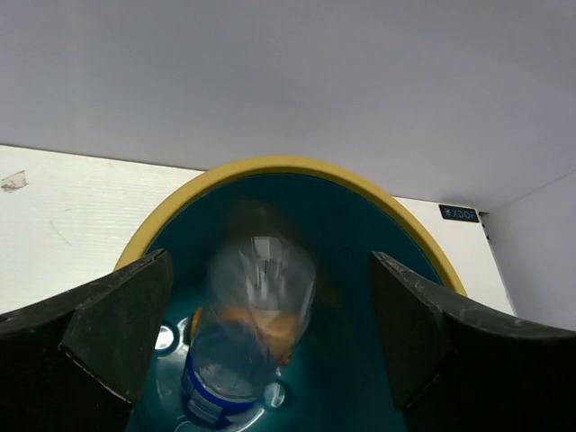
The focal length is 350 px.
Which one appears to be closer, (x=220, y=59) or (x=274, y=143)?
(x=220, y=59)

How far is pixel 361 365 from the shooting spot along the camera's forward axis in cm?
33.6

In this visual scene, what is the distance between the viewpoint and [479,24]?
356 millimetres

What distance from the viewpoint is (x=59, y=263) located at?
40.9cm

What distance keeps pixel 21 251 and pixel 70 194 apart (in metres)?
0.09

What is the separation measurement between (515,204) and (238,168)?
0.75 m

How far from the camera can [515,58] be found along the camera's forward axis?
40.2cm

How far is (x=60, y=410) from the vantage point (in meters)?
0.08

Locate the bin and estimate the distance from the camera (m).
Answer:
(297,166), 0.247 m

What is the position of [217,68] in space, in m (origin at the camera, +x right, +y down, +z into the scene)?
(-0.068, -0.159, 0.372)

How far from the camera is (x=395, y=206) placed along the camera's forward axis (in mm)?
269

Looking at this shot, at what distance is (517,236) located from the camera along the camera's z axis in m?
0.74

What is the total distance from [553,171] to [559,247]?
14.5cm

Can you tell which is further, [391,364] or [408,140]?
[408,140]

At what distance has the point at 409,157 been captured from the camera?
56.8 cm

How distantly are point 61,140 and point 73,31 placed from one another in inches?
6.74

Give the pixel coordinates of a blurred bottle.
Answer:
(253, 334)

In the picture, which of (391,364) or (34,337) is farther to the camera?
(391,364)

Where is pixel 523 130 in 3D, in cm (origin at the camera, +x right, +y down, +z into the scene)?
(36.7, -13.5, 52.9)
